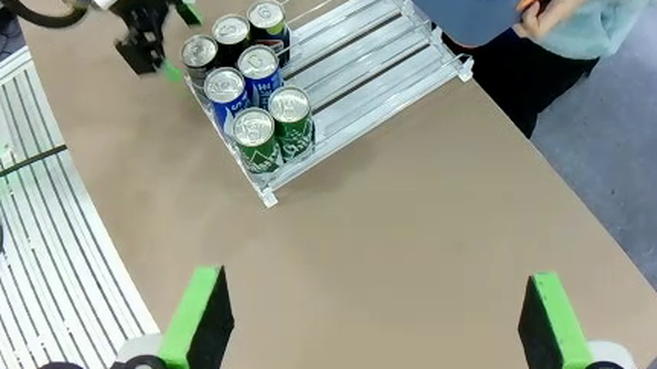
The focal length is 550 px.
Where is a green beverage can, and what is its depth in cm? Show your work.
Pixel: (291, 110)
Opposite edges: (275, 126), (312, 117)
Size in pixels = √((312 − 275)² + (126 − 117)²) = 38 px
Physical size ≈ 4.7 cm
Depth = focal length × physical size / size in pixels = 550 × 4.7 / 38 = 68.0 cm
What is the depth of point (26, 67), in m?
0.988
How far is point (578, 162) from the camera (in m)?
1.806
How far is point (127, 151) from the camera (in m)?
0.779
